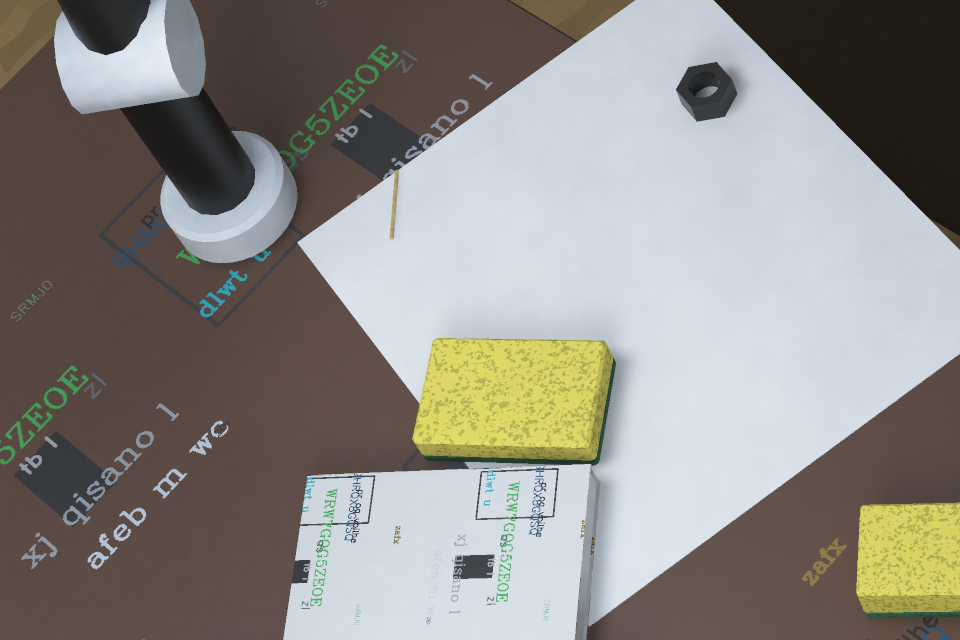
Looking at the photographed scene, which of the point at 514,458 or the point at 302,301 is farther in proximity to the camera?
the point at 302,301

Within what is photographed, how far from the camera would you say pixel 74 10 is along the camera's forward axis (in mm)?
1555

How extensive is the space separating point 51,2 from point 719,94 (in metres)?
1.404

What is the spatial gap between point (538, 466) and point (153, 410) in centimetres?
28.1

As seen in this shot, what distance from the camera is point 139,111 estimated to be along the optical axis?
1.619 meters

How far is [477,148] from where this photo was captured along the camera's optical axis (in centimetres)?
172.7

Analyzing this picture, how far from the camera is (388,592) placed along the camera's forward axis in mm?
1551

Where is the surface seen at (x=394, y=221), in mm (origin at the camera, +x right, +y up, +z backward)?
(-56, 65, -1714)

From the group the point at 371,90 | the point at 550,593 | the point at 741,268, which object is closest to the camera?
the point at 550,593

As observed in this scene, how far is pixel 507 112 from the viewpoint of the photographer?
1.735 metres

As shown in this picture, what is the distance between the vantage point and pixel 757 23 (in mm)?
2378

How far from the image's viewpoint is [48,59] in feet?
6.162

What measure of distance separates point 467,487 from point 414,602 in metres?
0.078

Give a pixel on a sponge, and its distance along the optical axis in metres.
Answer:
[515,401], 1.589 metres

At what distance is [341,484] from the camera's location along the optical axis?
1598mm

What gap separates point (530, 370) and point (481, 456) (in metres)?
0.060

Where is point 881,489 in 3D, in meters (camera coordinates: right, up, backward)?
(0.233, -0.099, -1.520)

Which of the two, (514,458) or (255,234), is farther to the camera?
(255,234)
